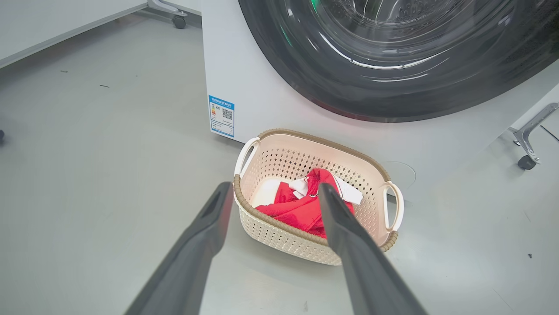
> Distance of the basket at pixel (288,163) from camera < 900 mm?
yep
> Is distance camera to the surface at (353,195) smaller than 200 mm?
nope
> How far does the camera sit from the surface at (112,250), in mm? Use a full sentence.
The depth at the surface at (112,250) is 328 mm.
> So is the surface at (235,288) further from the camera than 190 mm, would you say?
yep
> Between the surface at (160,208) and the surface at (95,297), what's closest to the camera? Use a full sentence.
From the camera's viewpoint, the closer of the surface at (160,208) and the surface at (95,297) is the surface at (95,297).
> How far back from the lens is the clothes at pixel (301,206), in mm? Use a full sentence.
The camera is separated from the clothes at pixel (301,206) by 371 mm.
